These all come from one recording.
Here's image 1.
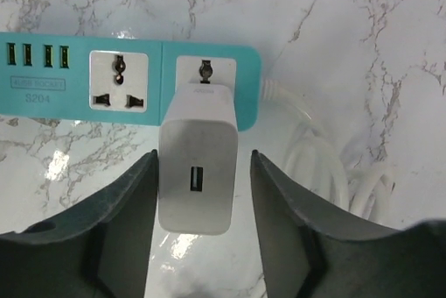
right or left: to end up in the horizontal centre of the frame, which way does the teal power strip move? right
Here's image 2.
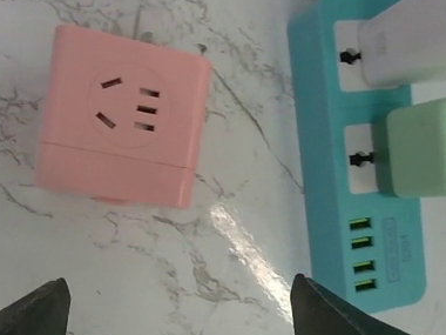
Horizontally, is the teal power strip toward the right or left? right
